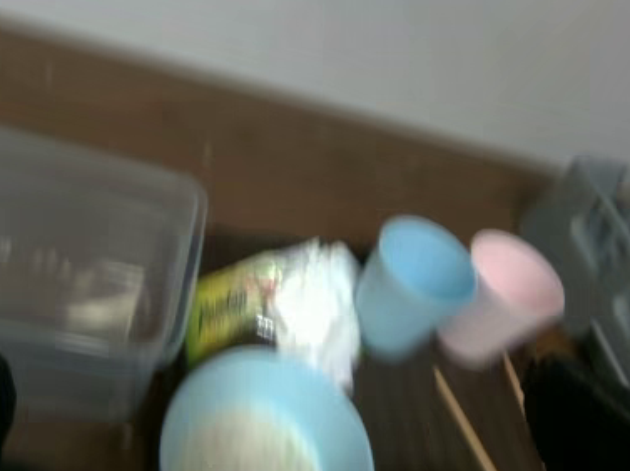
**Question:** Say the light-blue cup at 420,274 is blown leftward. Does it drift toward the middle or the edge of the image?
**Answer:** the middle

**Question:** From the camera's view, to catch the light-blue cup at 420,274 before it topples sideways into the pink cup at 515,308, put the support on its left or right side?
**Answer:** right

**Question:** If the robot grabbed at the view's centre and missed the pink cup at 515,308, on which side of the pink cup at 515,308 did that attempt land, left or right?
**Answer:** left

